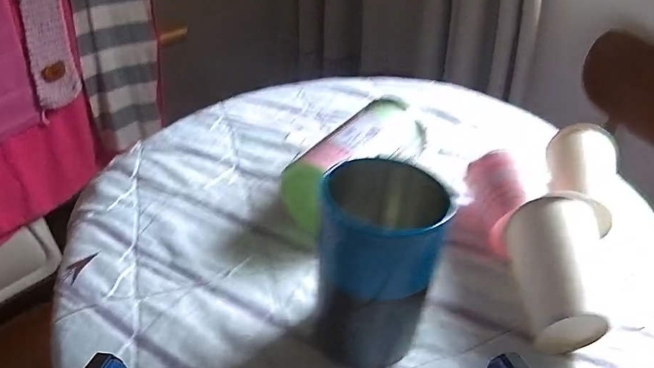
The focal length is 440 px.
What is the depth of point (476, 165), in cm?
32.9
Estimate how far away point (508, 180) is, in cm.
30.3
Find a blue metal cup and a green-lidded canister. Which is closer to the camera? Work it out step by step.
Blue metal cup: at (387, 213), depth ≈ 22.7 cm
Green-lidded canister: at (383, 128), depth ≈ 34.1 cm
Compare the depths: 22.7 < 34.1
Closer: blue metal cup
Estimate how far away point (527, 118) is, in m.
0.483
